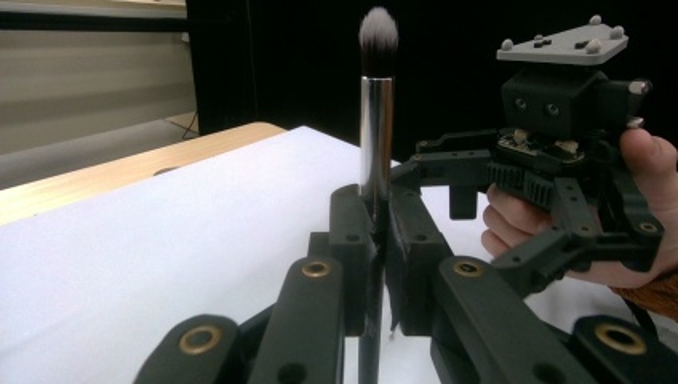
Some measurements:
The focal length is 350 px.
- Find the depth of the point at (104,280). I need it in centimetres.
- Roughly 26.4 cm from the viewpoint.
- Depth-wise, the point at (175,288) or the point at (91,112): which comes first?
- The closer one is the point at (175,288).
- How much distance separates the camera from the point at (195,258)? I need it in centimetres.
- Depth: 30.1 cm.
